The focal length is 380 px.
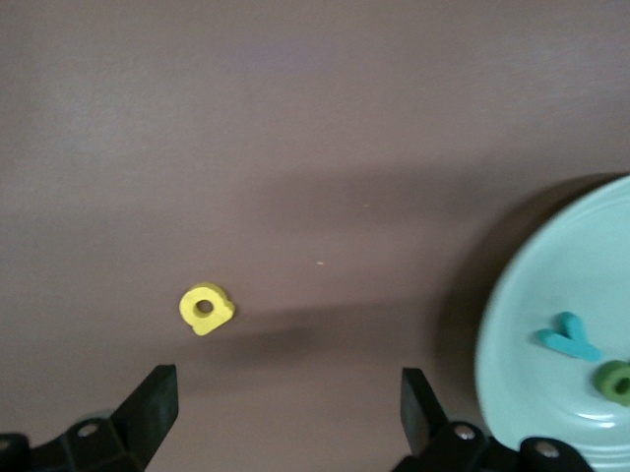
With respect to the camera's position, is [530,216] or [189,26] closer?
[189,26]

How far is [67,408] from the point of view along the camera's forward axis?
8.87 inches

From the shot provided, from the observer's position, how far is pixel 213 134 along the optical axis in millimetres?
194

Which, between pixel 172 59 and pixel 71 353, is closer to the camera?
pixel 172 59

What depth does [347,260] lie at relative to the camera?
210 millimetres

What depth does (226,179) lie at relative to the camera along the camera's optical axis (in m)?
0.20

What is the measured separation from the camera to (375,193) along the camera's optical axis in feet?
0.66

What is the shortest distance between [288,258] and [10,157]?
0.15 metres

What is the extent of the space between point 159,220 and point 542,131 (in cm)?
20.7

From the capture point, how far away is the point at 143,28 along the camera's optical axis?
18.2cm

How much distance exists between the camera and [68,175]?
0.20 m

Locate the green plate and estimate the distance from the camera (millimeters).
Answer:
[532, 335], 217 millimeters

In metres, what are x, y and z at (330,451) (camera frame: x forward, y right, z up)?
(0.237, 0.008, -0.134)

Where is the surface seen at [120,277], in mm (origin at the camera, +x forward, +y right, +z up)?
(209, -109, -22)

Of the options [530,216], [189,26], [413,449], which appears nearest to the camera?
[413,449]

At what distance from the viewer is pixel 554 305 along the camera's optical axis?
0.699ft

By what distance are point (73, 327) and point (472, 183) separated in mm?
236

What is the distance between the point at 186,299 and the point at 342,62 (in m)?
0.15
